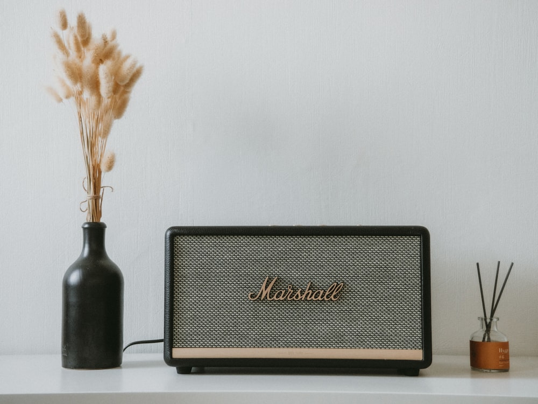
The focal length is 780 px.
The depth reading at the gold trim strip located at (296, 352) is 101.0 cm.
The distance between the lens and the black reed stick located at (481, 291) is 109.0 cm.
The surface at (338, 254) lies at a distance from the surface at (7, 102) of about 59.8 cm.
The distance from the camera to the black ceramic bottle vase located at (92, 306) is 105.5 cm.
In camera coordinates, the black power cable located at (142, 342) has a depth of 116.1 cm.
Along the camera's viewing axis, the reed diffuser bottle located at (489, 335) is 105.5 cm out.
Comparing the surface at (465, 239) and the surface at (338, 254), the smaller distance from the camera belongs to the surface at (338, 254).
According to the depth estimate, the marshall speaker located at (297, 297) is 101.6 cm from the camera.
